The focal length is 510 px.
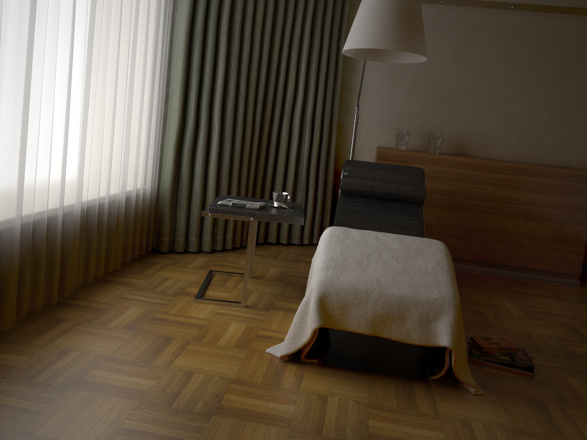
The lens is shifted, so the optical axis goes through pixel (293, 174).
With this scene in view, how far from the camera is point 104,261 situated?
292 centimetres

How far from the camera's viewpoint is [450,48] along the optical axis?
14.4 feet

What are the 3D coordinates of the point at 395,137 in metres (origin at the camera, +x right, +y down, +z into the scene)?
(0.84, -0.30, 4.19)

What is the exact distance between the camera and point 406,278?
2158mm

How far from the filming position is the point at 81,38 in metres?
2.38

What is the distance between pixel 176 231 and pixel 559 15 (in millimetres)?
3575

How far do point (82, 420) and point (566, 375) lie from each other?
205 cm

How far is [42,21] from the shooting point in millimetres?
2100

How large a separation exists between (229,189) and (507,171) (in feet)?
7.11

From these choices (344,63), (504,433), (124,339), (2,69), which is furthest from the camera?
(344,63)

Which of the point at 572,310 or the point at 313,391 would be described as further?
the point at 572,310

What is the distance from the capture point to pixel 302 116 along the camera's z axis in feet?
13.7

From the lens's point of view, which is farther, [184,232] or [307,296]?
[184,232]

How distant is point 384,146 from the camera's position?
4.52 metres

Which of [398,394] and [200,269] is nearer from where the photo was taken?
[398,394]

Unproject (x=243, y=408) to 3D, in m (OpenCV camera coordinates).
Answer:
(-0.17, 0.82, 1.76)

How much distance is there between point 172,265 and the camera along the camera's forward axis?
333cm

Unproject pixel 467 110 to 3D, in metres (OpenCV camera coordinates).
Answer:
(1.51, -0.56, 4.39)

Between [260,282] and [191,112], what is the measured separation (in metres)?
1.26

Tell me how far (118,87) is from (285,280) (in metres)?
1.56

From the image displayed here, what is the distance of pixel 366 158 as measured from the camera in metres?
4.55

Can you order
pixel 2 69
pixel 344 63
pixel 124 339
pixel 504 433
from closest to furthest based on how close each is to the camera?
pixel 504 433
pixel 2 69
pixel 124 339
pixel 344 63

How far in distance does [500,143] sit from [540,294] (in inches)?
54.0
